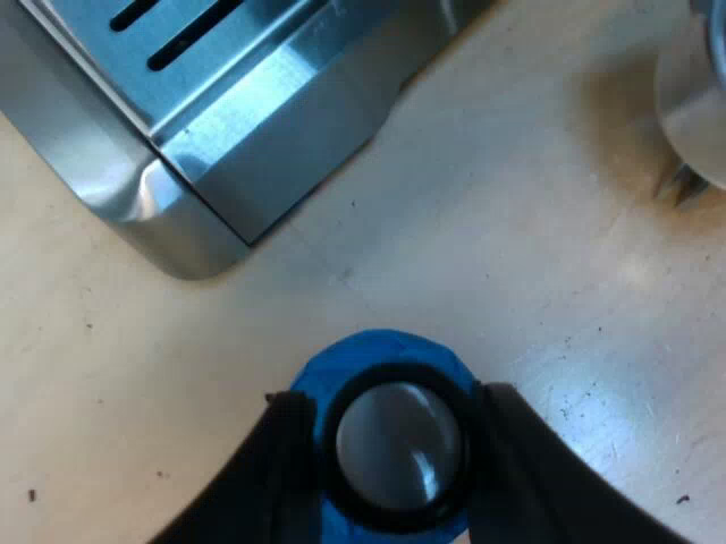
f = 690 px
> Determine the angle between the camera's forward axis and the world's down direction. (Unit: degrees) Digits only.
15
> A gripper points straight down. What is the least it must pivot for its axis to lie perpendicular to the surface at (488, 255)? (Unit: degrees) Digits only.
0
